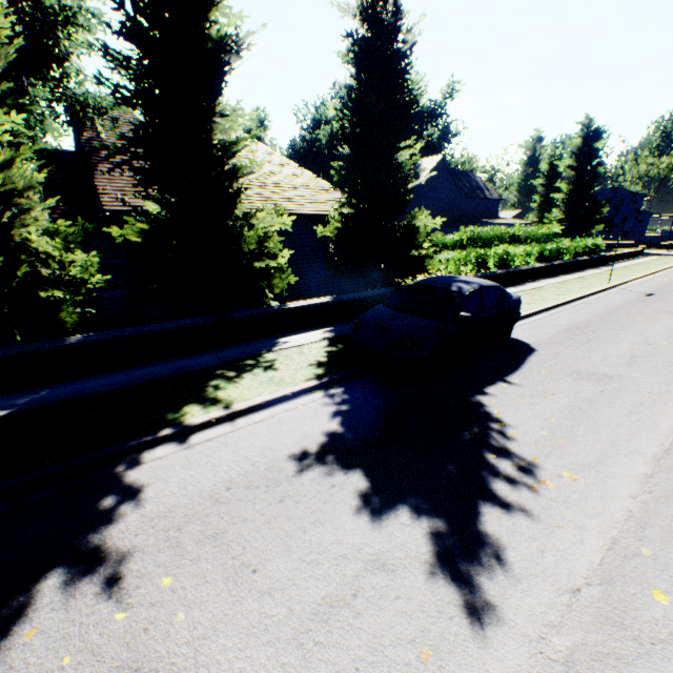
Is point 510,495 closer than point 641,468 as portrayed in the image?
Yes

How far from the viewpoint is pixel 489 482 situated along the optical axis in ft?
12.8

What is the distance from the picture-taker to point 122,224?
10117 millimetres

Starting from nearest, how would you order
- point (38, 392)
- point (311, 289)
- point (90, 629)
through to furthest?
point (90, 629) → point (38, 392) → point (311, 289)

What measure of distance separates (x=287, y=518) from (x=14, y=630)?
2.15 meters

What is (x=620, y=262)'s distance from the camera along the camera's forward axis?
1041 inches

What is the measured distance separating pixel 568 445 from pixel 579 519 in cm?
139

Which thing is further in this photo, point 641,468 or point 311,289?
point 311,289

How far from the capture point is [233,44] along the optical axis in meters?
8.55

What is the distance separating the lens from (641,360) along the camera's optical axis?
7.36 metres

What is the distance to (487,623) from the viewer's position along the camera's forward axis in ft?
8.21

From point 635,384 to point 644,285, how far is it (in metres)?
14.6

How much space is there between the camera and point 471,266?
55.9 ft

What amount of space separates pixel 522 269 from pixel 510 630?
18042 mm

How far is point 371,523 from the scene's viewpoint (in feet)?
11.1

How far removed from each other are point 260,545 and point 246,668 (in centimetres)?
94

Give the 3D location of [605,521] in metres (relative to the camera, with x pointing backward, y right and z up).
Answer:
(-3.36, 2.68, -1.84)

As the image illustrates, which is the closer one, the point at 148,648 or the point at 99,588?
the point at 148,648

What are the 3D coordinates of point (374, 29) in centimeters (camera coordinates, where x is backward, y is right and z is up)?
(-1020, 116, 929)

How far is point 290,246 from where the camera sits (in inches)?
535

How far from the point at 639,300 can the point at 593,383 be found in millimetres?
10332

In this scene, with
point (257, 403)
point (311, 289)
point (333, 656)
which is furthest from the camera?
point (311, 289)

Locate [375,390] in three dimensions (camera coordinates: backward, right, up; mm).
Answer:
(-6199, 726, -998)
